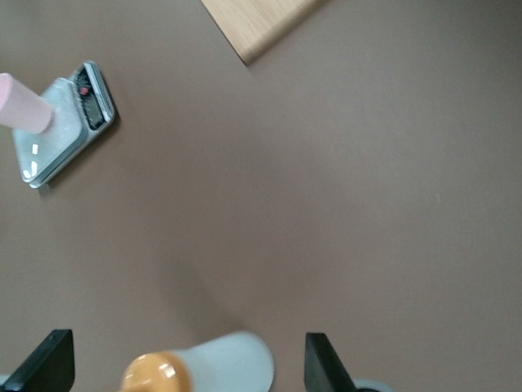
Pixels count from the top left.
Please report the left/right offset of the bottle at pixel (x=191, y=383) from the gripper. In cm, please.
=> Best guess: 0.9 centimetres to the left.
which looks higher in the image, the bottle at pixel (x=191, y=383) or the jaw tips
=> In the image, the jaw tips appear higher than the bottle at pixel (x=191, y=383).
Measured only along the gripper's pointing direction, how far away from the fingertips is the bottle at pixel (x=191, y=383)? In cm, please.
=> Still 13.2 centimetres.
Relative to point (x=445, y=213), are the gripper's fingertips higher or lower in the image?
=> The gripper's fingertips are lower in the image.
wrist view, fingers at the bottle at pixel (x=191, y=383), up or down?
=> Down, as the camera sees it.
